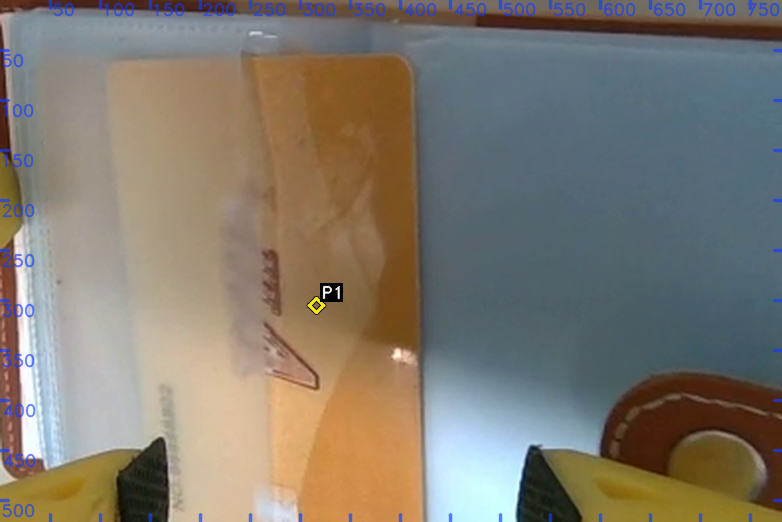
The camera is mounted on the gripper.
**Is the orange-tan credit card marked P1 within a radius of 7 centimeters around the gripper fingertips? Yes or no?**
Yes

